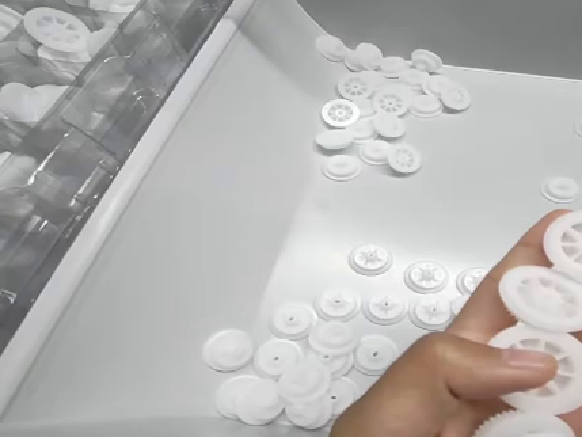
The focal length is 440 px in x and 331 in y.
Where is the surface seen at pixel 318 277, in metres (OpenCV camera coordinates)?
(0.019, 0.048, 0.267)

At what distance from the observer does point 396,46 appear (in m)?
0.35

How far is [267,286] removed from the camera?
0.26 meters

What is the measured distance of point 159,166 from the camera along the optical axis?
0.786 ft

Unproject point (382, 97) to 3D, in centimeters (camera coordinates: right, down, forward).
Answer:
(7.2, -12.2, 32.5)

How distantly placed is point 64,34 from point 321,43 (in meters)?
0.18

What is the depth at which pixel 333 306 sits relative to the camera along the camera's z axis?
0.25 meters

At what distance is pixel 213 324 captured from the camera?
245mm

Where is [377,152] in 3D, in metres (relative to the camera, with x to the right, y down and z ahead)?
(0.063, -0.062, 0.304)

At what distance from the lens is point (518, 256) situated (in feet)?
0.42

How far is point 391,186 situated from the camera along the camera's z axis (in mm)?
295

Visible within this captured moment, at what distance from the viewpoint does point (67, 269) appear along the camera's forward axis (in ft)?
0.69

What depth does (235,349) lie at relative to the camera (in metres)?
0.24
